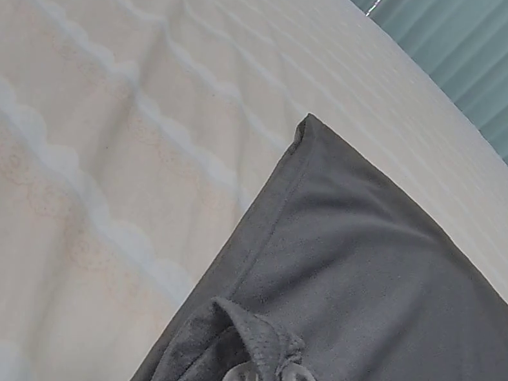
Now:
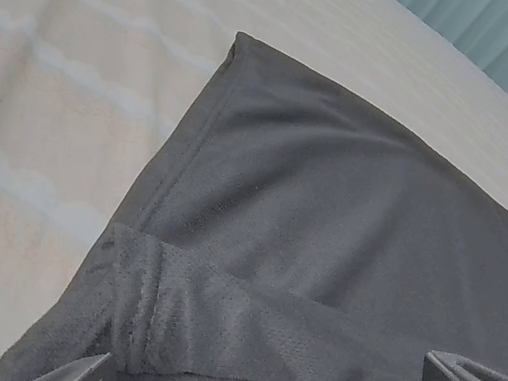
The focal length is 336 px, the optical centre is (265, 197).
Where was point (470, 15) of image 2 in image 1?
[501, 105]
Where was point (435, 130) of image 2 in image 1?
[458, 225]
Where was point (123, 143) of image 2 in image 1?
[210, 210]
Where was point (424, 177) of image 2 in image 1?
[445, 273]
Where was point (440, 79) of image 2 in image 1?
[467, 171]
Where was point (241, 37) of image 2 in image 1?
[311, 119]
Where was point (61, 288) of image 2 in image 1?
[153, 339]
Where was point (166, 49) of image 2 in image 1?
[247, 120]
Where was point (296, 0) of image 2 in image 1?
[352, 78]
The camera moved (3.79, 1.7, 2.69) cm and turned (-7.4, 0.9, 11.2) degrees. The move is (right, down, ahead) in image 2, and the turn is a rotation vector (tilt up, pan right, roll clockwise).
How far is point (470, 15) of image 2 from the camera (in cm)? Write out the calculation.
In image 1: (501, 105)
Lens distortion: too large to triangulate
Depth by eye ≈ 128.8 cm
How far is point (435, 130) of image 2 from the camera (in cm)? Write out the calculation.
In image 1: (458, 225)
Lens distortion: too large to triangulate
Depth by eye ≈ 39.0 cm
